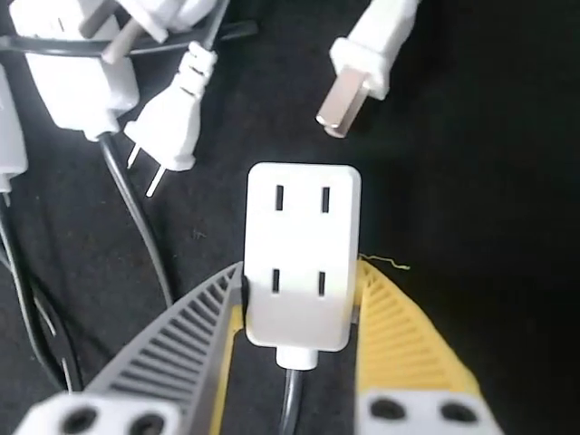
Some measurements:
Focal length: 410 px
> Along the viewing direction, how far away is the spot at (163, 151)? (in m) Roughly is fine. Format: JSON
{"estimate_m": 0.14}
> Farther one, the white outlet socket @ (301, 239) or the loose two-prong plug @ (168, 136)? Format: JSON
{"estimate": "loose two-prong plug"}
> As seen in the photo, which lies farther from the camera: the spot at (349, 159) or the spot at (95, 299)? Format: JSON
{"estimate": "spot at (95, 299)"}
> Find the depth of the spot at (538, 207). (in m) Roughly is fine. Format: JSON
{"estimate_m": 0.11}
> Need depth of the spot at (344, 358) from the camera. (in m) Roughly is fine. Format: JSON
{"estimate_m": 0.13}
